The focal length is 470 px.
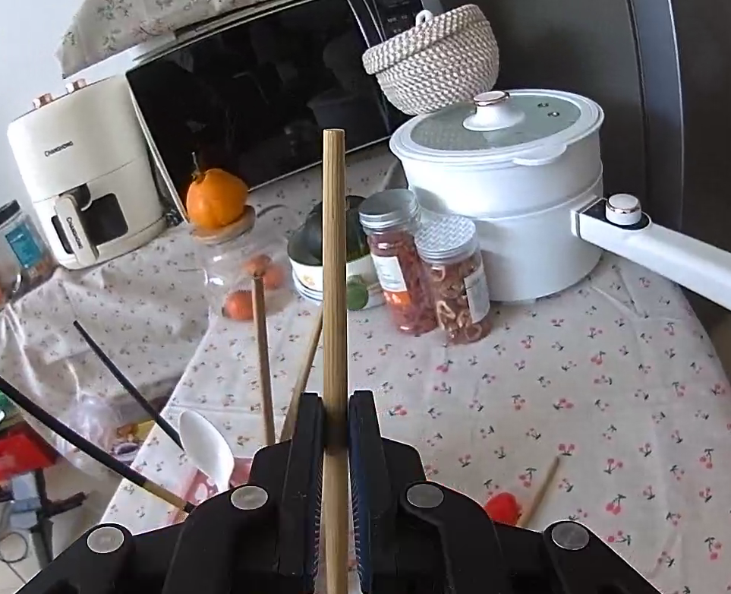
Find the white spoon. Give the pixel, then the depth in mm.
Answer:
(208, 448), 288 mm

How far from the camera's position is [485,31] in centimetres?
47.6

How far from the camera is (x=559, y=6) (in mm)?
557

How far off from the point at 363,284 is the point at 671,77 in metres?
0.462

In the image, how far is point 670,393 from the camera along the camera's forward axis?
1.109ft

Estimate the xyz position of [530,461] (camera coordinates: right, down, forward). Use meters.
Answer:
(0.132, 0.131, 0.342)

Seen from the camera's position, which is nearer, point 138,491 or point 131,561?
point 131,561

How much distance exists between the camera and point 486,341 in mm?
463

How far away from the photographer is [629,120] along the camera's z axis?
1.807 ft

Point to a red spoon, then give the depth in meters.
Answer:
(502, 509), 0.312 meters

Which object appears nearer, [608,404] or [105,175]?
[608,404]

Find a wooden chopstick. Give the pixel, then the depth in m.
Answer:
[333, 285], 0.139 m

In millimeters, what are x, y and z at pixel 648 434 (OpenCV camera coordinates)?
(230, 112, 318)

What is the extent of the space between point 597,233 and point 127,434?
81.4cm

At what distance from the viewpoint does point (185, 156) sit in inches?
24.26

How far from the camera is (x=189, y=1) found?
0.490m

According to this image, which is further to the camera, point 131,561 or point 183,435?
point 183,435

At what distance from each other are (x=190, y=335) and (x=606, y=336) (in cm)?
64.6

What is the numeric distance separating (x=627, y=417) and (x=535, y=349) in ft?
0.395

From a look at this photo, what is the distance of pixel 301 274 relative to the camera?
0.547 meters
